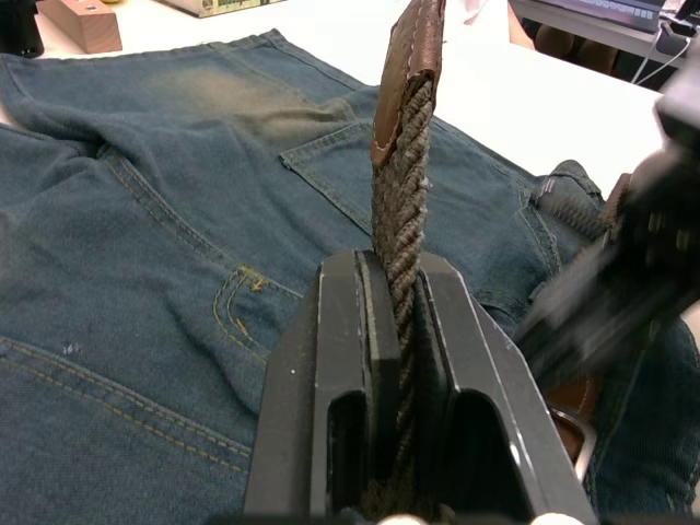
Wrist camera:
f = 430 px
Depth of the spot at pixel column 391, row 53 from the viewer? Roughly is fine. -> I'd estimate 9 cm.
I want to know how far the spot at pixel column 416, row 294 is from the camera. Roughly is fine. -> It's about 7 cm away.
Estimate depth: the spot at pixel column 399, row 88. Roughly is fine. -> Maybe 8 cm.
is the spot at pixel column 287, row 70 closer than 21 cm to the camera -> No
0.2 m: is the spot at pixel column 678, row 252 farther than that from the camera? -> No
